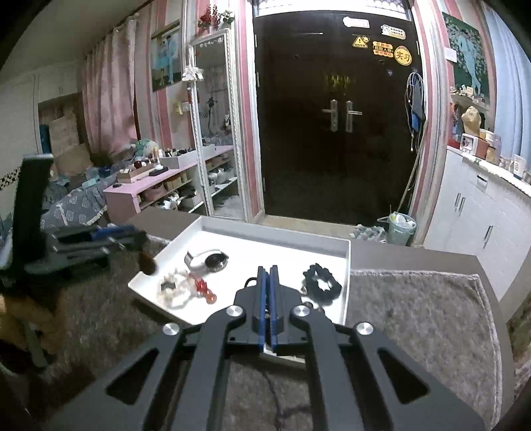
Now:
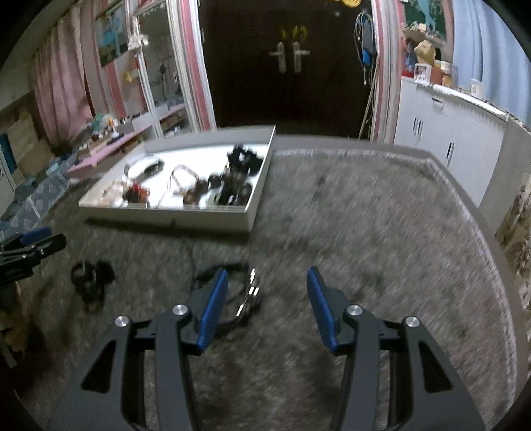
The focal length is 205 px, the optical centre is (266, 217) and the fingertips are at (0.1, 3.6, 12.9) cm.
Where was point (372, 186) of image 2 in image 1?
[428, 318]
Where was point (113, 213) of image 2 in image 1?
[175, 318]
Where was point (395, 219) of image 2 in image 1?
[442, 356]
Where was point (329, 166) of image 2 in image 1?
[396, 295]
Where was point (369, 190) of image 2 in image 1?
[426, 324]
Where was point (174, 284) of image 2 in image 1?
[257, 414]
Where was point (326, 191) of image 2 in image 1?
[392, 328]
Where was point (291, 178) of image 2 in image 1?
[363, 309]
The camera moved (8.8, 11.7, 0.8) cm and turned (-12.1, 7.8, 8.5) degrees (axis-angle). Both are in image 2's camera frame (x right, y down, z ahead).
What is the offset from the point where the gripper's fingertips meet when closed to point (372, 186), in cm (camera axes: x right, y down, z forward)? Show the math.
In image 1: (428, 318)
Lens distortion: too large to triangulate
Depth ≈ 26.5 cm
Right of the camera ≈ 15.4 cm
Down from the camera ≈ -4.6 cm
From the fingertips = (right, down, depth) - fingertips = (15.4, -4.6, 26.5) - (0.1, 3.6, 12.9) = (15.3, -8.2, 13.6) cm
Is that point where the fingertips would close? no
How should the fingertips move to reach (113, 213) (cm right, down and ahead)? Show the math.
In image 1: (175, 318)
Lens distortion: too large to triangulate
Depth ≈ 24.2 cm
Right of the camera ≈ -22.8 cm
Down from the camera ≈ -0.7 cm
From the fingertips = (right, down, depth) - fingertips = (-22.8, -0.7, 24.2) - (0.1, 3.6, 12.9) = (-22.9, -4.3, 11.3) cm
Is that point where the fingertips would close? no
